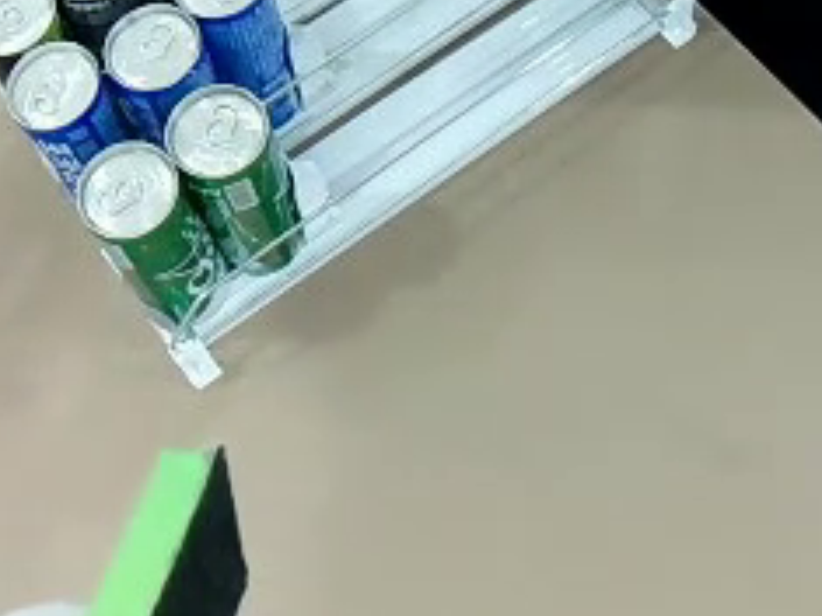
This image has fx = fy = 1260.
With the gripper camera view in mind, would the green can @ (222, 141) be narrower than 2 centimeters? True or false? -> false
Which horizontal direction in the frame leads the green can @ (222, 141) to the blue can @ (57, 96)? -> left
